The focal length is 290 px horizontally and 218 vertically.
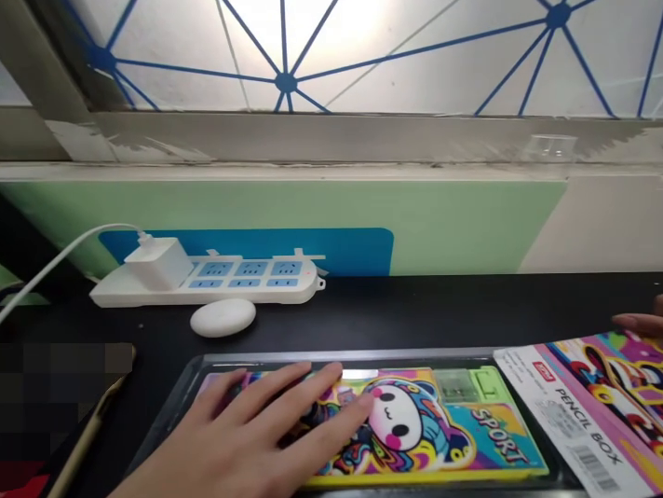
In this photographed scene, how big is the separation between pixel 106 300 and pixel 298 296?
7.99 inches

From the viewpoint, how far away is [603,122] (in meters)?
0.309

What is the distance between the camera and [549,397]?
0.664ft

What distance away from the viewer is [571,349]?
0.235m

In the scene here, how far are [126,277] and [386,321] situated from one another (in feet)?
0.983

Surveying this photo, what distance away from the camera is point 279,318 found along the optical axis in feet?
1.084

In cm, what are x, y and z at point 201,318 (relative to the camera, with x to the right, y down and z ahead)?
(-12.5, 9.0, 30.6)

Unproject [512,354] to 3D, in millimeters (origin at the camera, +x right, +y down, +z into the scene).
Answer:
(150, 115, 233)

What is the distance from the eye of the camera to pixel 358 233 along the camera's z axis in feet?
1.188

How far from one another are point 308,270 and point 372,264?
89 millimetres

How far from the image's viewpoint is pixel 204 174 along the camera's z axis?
0.344 metres

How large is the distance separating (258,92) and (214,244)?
234mm

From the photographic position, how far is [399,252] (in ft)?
1.308

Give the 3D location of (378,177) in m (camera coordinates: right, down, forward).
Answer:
(0.050, -0.099, 0.301)

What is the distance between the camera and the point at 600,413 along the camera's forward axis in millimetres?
193

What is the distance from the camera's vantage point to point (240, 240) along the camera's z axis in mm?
379

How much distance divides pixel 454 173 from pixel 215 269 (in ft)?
1.035
